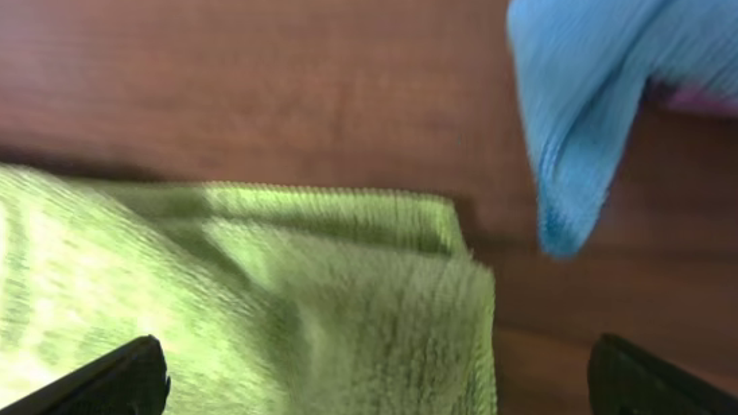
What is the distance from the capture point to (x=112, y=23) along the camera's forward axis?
0.675ft

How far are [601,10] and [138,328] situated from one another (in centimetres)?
17.2

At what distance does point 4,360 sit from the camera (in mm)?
148

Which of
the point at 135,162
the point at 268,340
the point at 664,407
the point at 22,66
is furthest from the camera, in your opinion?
the point at 22,66

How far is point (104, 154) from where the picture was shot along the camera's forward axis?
182 millimetres

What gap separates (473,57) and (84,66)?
0.174m

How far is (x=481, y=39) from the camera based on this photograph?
6.84 inches

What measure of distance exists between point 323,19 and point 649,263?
0.510ft

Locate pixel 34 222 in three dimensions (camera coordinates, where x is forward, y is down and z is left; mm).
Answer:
(147, 5, 113)

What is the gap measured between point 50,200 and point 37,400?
0.103m

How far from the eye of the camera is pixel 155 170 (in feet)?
0.578

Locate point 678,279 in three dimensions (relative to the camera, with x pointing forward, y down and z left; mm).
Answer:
(136, 23, -97)

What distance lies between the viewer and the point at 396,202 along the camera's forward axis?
0.502 ft

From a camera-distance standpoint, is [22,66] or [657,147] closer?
[657,147]

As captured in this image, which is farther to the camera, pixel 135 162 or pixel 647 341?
pixel 135 162

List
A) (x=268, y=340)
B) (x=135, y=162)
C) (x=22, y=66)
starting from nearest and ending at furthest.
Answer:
(x=268, y=340) → (x=135, y=162) → (x=22, y=66)

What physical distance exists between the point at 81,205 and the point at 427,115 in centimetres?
12.5

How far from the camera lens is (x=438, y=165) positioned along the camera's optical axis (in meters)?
0.160

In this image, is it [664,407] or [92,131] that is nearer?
[664,407]

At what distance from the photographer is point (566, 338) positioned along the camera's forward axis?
0.135 m

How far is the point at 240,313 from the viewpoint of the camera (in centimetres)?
13.0

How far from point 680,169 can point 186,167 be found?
0.592 feet

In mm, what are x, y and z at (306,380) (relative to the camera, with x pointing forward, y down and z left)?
(127, 51, 18)
